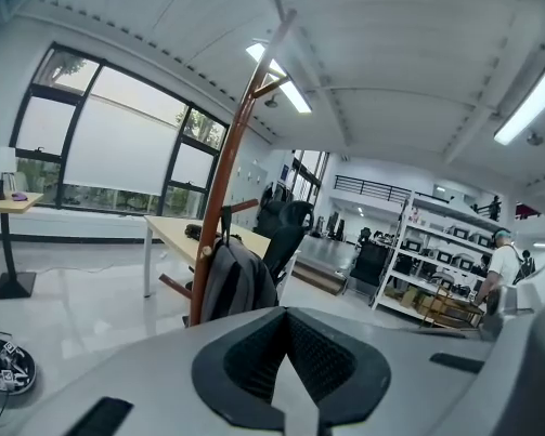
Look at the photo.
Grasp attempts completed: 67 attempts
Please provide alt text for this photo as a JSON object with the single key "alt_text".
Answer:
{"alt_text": "Wide-angle view from above a gripper in a bright white workspace, with a bag on a wooden stand, large windows on the left and a person near shelving on the right."}
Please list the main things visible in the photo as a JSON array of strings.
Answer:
["gripper with dark jaws", "wooden coat stand", "grey and black backpack", "table", "black office chair", "windows", "white shelving unit", "person in a white top", "ceiling lights", "railing"]
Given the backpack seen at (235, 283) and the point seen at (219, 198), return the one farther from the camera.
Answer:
point seen at (219, 198)
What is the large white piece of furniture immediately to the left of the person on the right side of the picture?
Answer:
A shelving unit
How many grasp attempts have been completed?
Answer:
A total of 67 grasp attempts have been completed.
